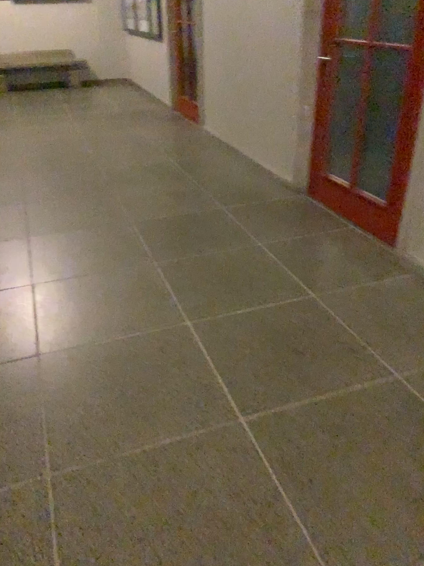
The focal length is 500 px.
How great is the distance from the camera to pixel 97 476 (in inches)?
64.4

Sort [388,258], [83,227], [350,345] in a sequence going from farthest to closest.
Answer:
[83,227], [388,258], [350,345]

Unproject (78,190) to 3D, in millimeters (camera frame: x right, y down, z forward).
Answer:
(-1097, -763, 4088)

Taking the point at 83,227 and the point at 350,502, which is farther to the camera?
the point at 83,227

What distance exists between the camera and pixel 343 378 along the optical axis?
204 cm

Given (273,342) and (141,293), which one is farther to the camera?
(141,293)

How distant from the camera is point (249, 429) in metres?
1.80

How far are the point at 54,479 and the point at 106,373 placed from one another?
1.74 ft

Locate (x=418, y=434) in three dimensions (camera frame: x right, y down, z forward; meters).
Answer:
(0.73, 0.53, 1.76)

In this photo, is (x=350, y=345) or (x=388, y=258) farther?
(x=388, y=258)

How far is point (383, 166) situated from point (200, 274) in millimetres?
1288

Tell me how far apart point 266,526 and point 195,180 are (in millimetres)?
3187

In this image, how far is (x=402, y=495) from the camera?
5.08 ft

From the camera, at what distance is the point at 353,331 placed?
2.31m

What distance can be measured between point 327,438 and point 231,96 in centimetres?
381

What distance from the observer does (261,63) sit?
4.07 m

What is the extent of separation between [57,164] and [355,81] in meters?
2.90

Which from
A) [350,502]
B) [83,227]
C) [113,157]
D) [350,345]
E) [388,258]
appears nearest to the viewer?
[350,502]

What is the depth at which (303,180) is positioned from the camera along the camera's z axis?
12.8 ft

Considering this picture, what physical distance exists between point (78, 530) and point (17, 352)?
0.99m

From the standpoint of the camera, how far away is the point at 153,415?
1.87 m

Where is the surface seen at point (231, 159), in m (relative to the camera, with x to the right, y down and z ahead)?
(0.18, -1.18, 4.75)

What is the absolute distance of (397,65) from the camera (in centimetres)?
270
